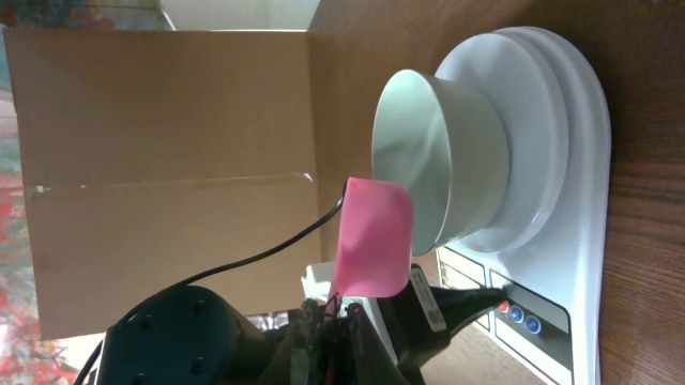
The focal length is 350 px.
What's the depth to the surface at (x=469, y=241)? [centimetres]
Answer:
24.4 centimetres.
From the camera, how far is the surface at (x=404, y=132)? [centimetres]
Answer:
Roughly 27.7 centimetres.
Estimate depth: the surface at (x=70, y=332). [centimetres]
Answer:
Its depth is about 91.6 centimetres.
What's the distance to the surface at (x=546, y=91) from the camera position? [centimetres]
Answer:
I'd estimate 17.3 centimetres.
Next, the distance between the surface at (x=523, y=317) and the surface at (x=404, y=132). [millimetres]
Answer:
Estimated: 156 millimetres.
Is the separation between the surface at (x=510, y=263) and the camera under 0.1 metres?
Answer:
Nope.
